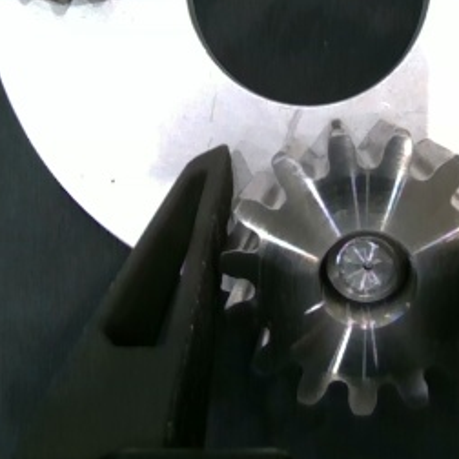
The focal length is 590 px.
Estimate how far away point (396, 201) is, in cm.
9.6
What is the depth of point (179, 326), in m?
0.078
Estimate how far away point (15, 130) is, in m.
0.134
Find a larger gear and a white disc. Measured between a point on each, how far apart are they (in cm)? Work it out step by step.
Larger gear: pixel (365, 274), depth: about 9.5 cm
White disc: pixel (110, 119), depth: about 12.7 cm
Gap in the image plane: about 5.9 cm
Depth gap = 12.7 - 9.5 = 3.2 cm
Straight-line distance = sqrt(gap in the image plane^2 + depth gap^2) = sqrt(5.9^2 + 3.2^2) = 6.7 cm
